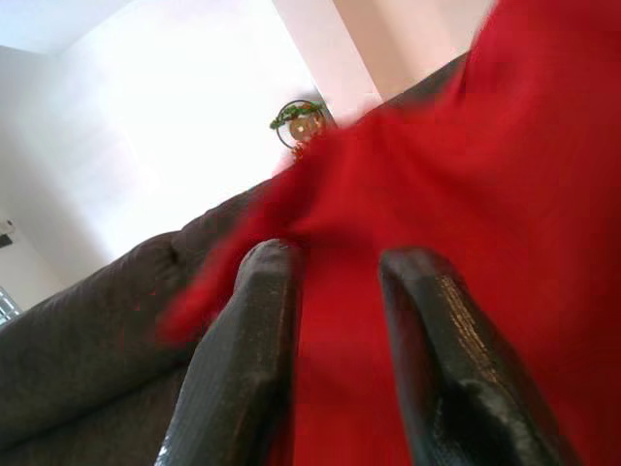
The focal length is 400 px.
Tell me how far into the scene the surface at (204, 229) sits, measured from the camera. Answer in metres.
0.631 m from the camera.
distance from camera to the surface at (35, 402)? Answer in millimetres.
Its depth is about 745 mm.
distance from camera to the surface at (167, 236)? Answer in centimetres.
Its depth is about 69.0 cm.
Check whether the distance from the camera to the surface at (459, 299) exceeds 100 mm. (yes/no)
no
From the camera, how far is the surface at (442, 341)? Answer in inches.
Its depth is about 2.4 in.
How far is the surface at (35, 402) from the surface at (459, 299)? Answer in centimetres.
Around 93.1 cm.
